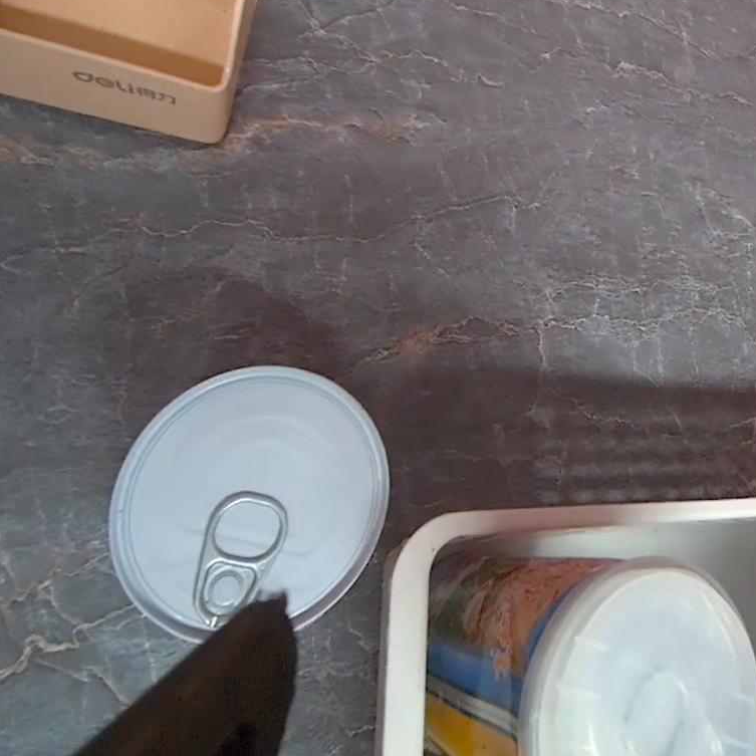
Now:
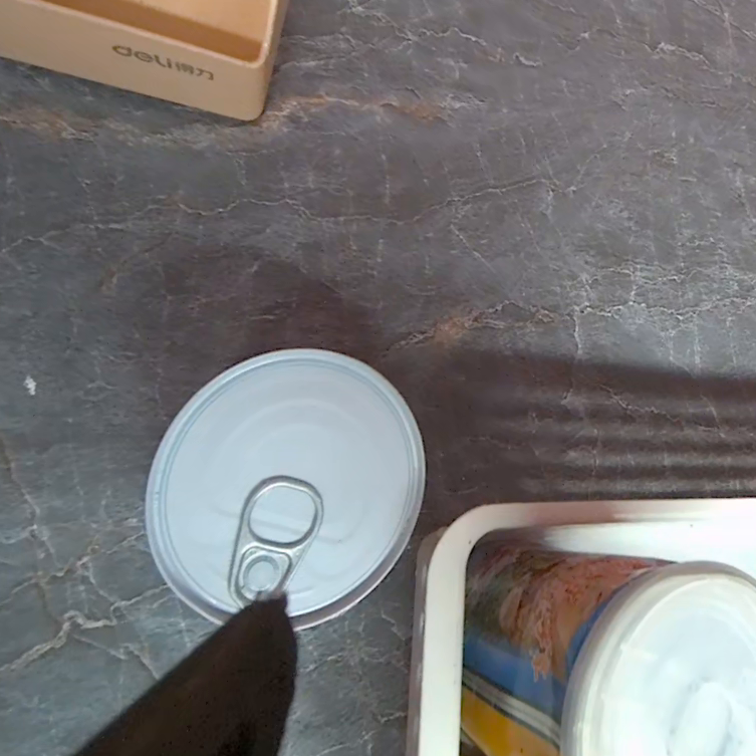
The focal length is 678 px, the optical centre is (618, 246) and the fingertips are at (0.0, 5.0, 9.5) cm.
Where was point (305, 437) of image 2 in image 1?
[269, 452]
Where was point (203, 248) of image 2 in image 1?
[165, 270]
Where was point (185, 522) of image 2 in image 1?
[149, 540]
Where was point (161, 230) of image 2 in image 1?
[122, 253]
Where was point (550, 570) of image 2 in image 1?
[512, 574]
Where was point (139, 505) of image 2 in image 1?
[102, 526]
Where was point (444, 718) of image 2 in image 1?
[408, 724]
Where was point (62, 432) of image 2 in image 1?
[23, 456]
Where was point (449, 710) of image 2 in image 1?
[413, 716]
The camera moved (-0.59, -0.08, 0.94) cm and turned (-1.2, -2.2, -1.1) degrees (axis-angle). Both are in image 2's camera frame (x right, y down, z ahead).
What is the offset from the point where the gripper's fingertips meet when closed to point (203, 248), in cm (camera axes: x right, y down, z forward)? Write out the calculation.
Same point in image 1: (165, 270)
Lens distortion: small
Without the rotation = (165, 270) rotated by (1.2, 2.2, 1.1) degrees = (202, 247)
Parallax in x = 202 - 203 = -1 px, too small to triangulate
Depth: about 26.2 cm
Right of the camera = (x - centre x) * depth / focal length = (203 - 618) * 26.2 / 678 = -16.0 cm
Down from the camera = (y - centre y) * depth / focal length = (248 - 246) * 26.2 / 678 = 0.1 cm
From the fingertips = (right, down, depth) - fingertips = (-16.0, 0.1, 26.2) - (0.0, 5.0, 9.5) = (-16.0, -4.9, 16.7) cm
Would the fingertips close on that exact spot? no
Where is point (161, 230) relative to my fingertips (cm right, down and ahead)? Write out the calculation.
Same point in image 1: (122, 253)
Lens distortion: small
Without the rotation = (122, 253) rotated by (1.2, 2.2, 1.1) degrees = (161, 230)
Parallax in x = 161 - 161 = 0 px, too small to triangulate
Depth: about 25.7 cm
Right of the camera = (x - centre x) * depth / focal length = (161 - 618) * 25.7 / 678 = -17.3 cm
Down from the camera = (y - centre y) * depth / focal length = (230 - 246) * 25.7 / 678 = -0.6 cm
From the fingertips = (right, down, depth) - fingertips = (-17.3, -0.6, 25.7) - (0.0, 5.0, 9.5) = (-17.3, -5.6, 16.2) cm
Would the fingertips close on that exact spot? no
